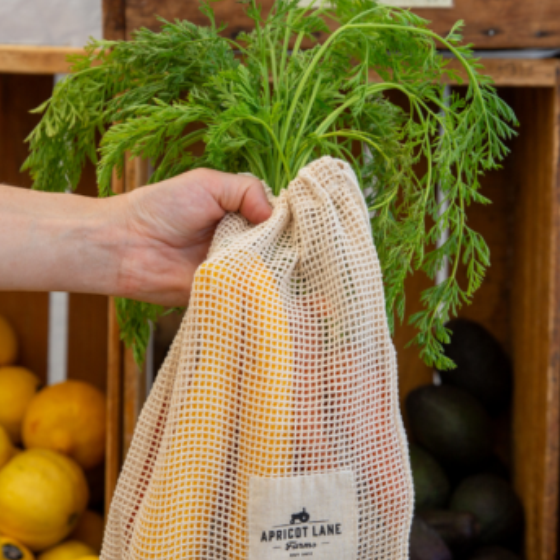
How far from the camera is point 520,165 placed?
1.61 meters

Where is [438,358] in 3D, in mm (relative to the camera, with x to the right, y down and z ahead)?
(148, 73, 906)

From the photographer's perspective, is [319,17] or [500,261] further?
[500,261]

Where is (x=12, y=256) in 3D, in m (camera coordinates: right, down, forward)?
(-0.25, -0.02, 0.91)

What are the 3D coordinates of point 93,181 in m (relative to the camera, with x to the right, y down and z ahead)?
(-0.32, -0.17, 1.69)

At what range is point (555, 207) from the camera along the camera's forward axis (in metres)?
1.33

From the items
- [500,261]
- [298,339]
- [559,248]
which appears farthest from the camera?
[500,261]

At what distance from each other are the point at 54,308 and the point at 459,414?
0.74 meters

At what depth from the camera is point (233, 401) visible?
2.70 ft

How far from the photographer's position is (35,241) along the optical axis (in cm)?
92

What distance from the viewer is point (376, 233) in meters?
0.93

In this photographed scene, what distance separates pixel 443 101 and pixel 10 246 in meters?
0.43

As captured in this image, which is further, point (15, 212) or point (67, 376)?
point (67, 376)

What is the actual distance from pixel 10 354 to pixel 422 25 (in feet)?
3.23

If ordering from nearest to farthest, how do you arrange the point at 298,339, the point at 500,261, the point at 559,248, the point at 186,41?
1. the point at 298,339
2. the point at 186,41
3. the point at 559,248
4. the point at 500,261

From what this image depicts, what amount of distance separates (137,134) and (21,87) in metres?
0.90

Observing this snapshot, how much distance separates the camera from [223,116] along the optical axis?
0.88 m

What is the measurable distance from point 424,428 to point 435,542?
0.81 feet

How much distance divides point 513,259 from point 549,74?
464 mm

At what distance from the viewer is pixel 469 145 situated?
92 centimetres

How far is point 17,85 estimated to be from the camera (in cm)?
172

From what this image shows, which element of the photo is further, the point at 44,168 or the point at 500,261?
the point at 500,261

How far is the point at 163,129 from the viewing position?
94 centimetres
